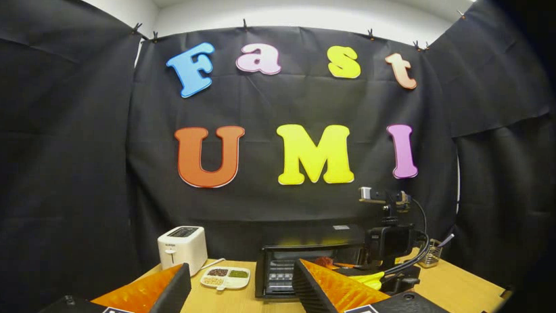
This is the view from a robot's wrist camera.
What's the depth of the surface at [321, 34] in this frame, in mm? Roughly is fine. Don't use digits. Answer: One thousand eighty-one millimetres
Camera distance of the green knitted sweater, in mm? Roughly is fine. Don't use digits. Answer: No green knitted sweater in view
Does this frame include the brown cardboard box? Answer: No
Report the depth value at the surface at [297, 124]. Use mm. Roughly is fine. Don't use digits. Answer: Nine hundred fifty-eight millimetres
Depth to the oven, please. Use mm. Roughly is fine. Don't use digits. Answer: Five hundred seventy-three millimetres
